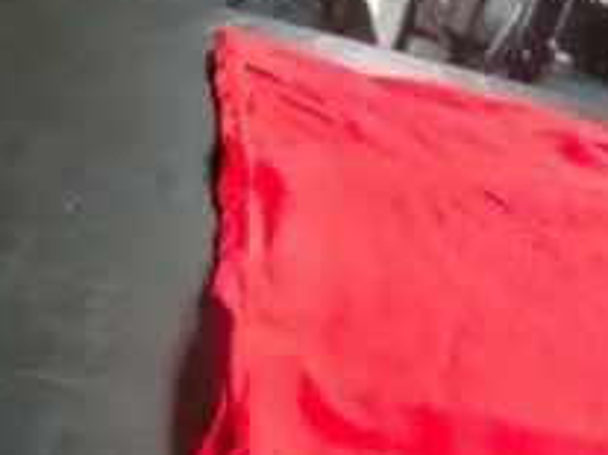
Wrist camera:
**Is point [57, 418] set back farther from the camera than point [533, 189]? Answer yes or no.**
No.

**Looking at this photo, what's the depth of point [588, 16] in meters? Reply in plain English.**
Roughly 4.009 metres from the viewpoint.

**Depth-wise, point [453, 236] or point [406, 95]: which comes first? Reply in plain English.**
It's point [453, 236].

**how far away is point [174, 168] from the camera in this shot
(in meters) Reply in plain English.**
Its depth is about 0.411 metres.

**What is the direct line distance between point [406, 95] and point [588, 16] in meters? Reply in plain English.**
Straight line: 3.679 metres.

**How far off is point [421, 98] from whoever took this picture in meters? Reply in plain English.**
About 0.573 metres from the camera.

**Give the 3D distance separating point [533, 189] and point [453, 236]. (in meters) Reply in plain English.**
Somewhere around 0.088 metres.

